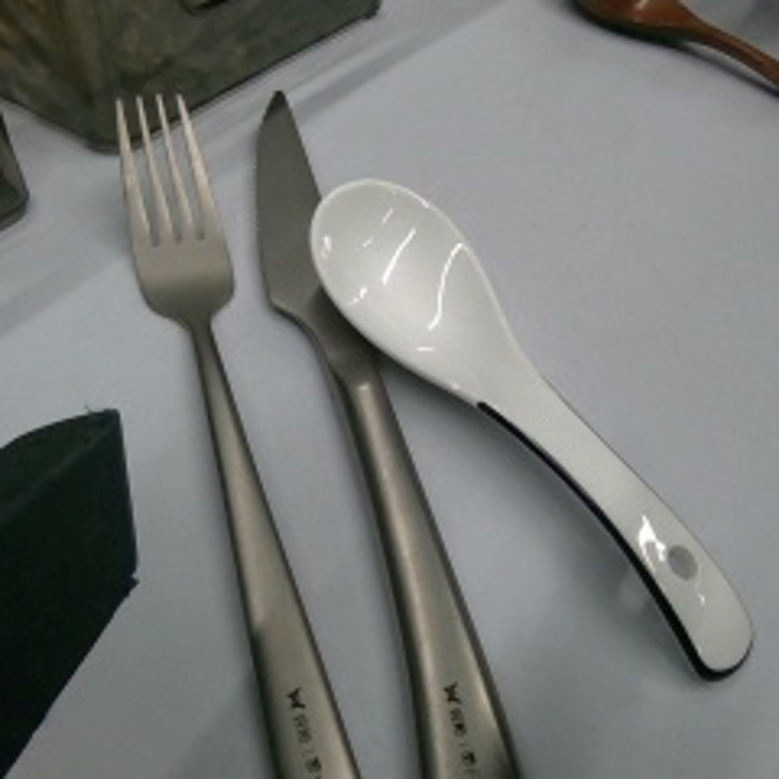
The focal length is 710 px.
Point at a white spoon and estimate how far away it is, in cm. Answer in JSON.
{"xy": [397, 264], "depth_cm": 17.1}
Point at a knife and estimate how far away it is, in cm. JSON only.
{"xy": [459, 712], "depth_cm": 11.8}
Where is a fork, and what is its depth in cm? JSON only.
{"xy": [183, 258], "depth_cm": 18.3}
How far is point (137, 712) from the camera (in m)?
0.12
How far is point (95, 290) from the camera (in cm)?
17.8
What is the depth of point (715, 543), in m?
0.15
